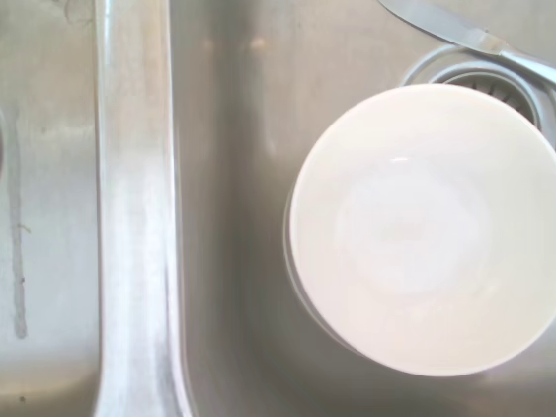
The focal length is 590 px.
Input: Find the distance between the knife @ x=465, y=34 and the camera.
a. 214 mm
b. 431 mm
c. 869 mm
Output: b
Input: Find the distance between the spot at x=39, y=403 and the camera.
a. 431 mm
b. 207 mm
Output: a
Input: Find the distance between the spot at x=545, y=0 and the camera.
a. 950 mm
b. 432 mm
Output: b
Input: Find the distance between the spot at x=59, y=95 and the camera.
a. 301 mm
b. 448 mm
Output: b
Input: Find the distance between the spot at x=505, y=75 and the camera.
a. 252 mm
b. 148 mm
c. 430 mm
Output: c
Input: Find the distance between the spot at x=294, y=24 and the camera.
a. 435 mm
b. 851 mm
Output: a
